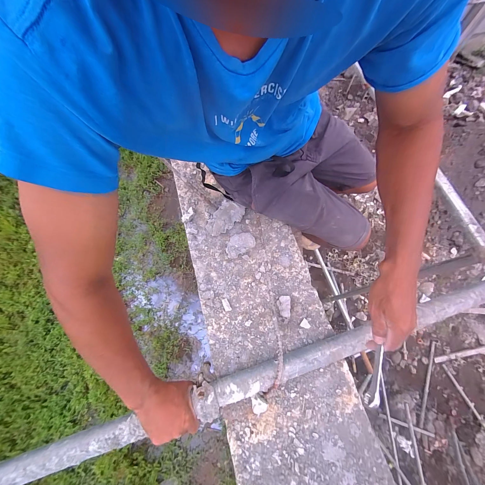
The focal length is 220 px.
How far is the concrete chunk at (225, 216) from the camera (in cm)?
62.9
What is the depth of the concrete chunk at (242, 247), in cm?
59.8
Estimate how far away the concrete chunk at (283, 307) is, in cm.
54.0
